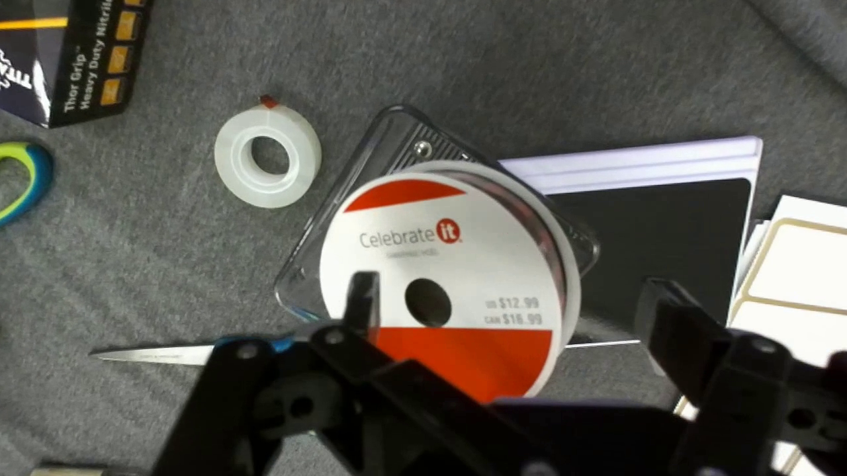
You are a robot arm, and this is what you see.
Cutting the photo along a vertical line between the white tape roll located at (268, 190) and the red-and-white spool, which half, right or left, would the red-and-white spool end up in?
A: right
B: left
A
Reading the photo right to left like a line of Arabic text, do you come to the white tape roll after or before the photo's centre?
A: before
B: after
B
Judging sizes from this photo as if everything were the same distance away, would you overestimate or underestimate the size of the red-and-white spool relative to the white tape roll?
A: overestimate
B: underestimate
A
